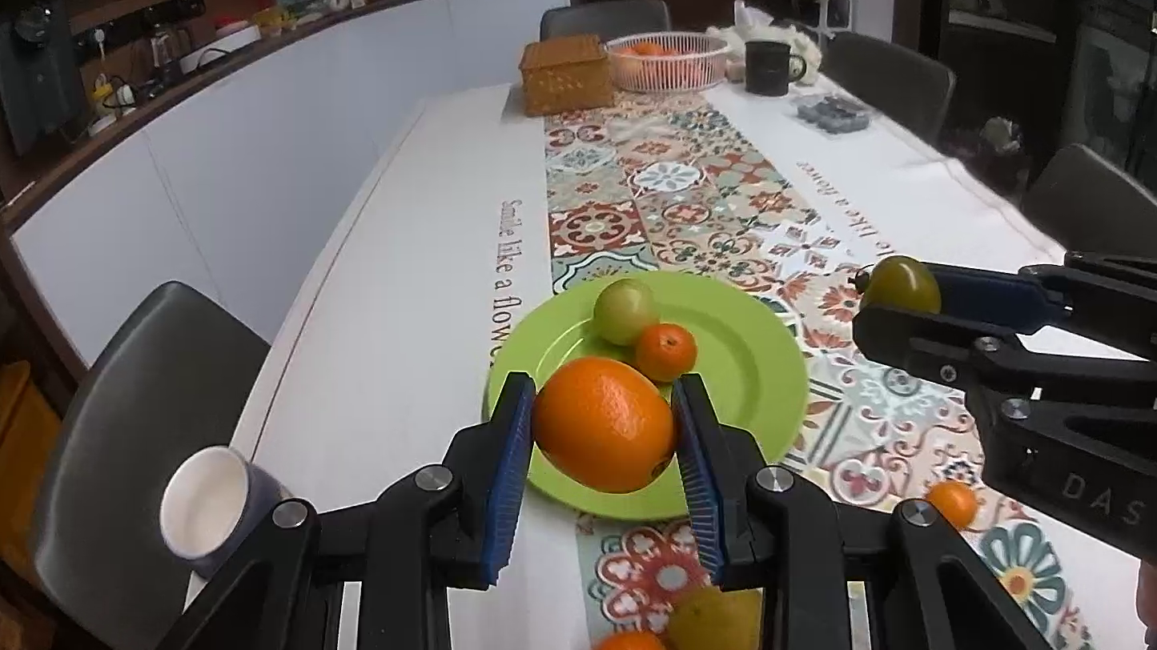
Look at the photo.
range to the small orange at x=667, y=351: 0.325 meters.
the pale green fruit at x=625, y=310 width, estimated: 0.052 meters.
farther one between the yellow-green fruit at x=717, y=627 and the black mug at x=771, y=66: The black mug.
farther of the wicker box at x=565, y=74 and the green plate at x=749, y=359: The wicker box.
